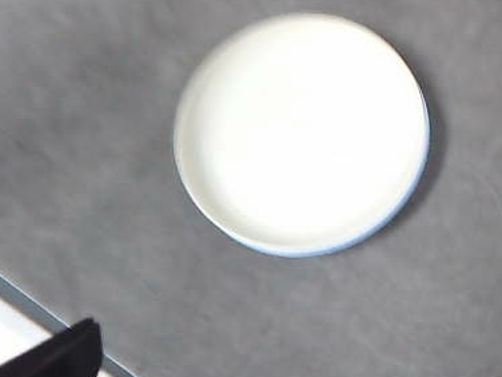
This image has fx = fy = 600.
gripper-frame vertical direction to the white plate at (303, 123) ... down
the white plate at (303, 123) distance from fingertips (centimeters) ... 39
